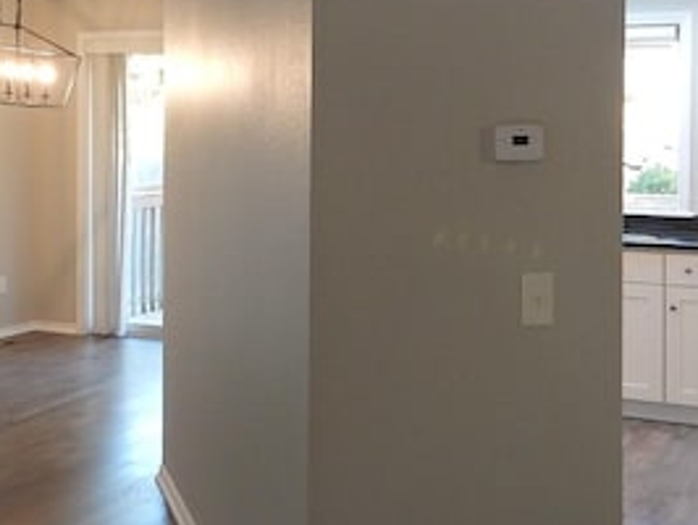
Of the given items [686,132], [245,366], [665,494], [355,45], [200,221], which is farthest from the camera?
[686,132]

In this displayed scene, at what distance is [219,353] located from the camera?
11.2 ft

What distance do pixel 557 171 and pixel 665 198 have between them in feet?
12.8

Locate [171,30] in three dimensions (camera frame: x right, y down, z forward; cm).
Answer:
(-71, -93, 413)

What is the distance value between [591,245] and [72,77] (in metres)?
5.61

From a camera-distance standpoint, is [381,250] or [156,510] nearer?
[381,250]

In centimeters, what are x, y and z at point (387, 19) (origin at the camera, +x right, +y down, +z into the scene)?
(9, -56, 240)

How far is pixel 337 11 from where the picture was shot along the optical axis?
7.73ft

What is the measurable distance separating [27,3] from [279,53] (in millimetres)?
5503

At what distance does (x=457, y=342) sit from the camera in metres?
2.56

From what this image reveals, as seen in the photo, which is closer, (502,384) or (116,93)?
(502,384)

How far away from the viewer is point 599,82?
102 inches

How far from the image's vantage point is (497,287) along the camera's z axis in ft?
8.45

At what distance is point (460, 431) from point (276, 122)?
2.83 feet

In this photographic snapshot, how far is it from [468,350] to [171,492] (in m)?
2.02

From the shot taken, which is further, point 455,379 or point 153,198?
point 153,198

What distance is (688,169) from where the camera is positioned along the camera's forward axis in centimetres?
611

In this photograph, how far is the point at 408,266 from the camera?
8.21 feet

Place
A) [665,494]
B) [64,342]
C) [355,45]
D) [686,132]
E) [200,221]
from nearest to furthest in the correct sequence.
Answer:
[355,45]
[200,221]
[665,494]
[686,132]
[64,342]

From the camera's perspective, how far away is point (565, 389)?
104 inches

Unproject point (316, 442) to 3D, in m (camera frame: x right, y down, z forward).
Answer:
(-0.08, 0.40, 2.46)

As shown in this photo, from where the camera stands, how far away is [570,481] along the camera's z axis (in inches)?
105

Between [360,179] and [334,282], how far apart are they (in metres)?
0.24
